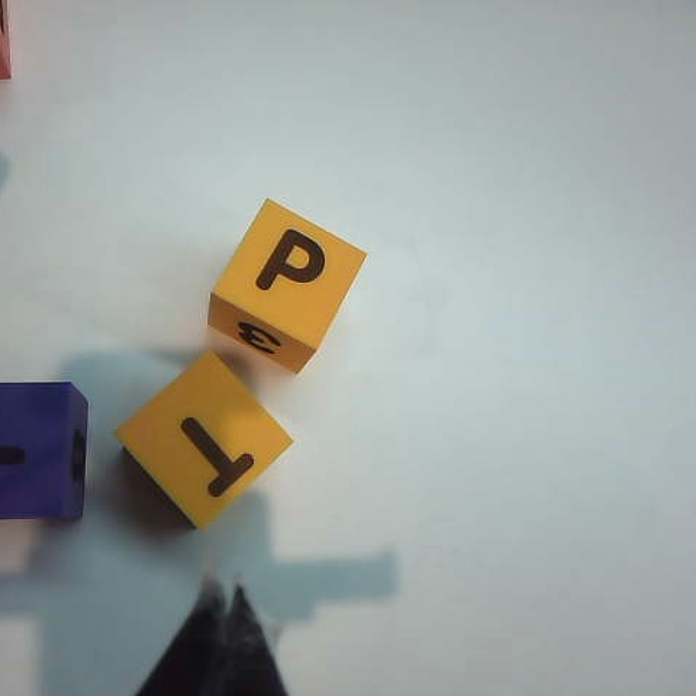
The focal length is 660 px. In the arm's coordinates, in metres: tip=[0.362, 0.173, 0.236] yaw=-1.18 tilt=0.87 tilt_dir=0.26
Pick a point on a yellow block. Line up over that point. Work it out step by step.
Yellow block: pixel (203, 438)
Spot straight below the gripper: (197, 568)
Error right in the image ≈ -0.002 m
Error up in the image ≈ 0.048 m
Image right, in the arm's axes = (cos(yaw), sin(yaw)) = (cos(-1.18), sin(-1.18)) = (0.381, -0.925)
Image up, in the arm's axes = (-sin(yaw), cos(yaw)) = (0.925, 0.381)
Move = error right × image right + error up × image up = -0.002 × (0.381, -0.925) + 0.048 × (0.925, 0.381) = (0.044, 0.020) m
New position = tip + move = (0.362, 0.173) + (0.044, 0.020) = (0.406, 0.193) m
Length of the move = √(0.044² + 0.020²) = 0.048 m
Lined up to begin with (within 0.02 m)? 0.048 ≥ 0.02, so no
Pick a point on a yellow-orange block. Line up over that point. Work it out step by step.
Yellow-orange block: pixel (282, 289)
Spot straight below the gripper: (197, 568)
Error right in the image ≈ 0.027 m
Error up in the image ≈ 0.112 m
Image right, in the arm's axes = (cos(yaw), sin(yaw)) = (cos(-1.18), sin(-1.18)) = (0.381, -0.925)
Image up, in the arm's axes = (-sin(yaw), cos(yaw)) = (0.925, 0.381)
Move = error right × image right + error up × image up = 0.027 × (0.381, -0.925) + 0.112 × (0.925, 0.381) = (0.114, 0.018) m
New position = tip + move = (0.362, 0.173) + (0.114, 0.018) = (0.476, 0.191) m
Length of the move = √(0.114² + 0.018²) = 0.115 m
Lined up to begin with (within 0.02 m)? 0.115 ≥ 0.02, so no
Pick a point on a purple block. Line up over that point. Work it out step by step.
Purple block: pixel (5, 445)
Spot straight below the gripper: (197, 568)
Error right in the image ≈ -0.074 m
Error up in the image ≈ 0.043 m
Image right, in the arm's axes = (cos(yaw), sin(yaw)) = (cos(-1.18), sin(-1.18)) = (0.381, -0.925)
Image up, in the arm's axes = (-sin(yaw), cos(yaw)) = (0.925, 0.381)
Move = error right × image right + error up × image up = -0.074 × (0.381, -0.925) + 0.043 × (0.925, 0.381) = (0.012, 0.085) m
New position = tip + move = (0.362, 0.173) + (0.012, 0.085) = (0.374, 0.258) m
Length of the move = √(0.012² + 0.085²) = 0.086 m
Lined up to begin with (within 0.02 m)? 0.086 ≥ 0.02, so no
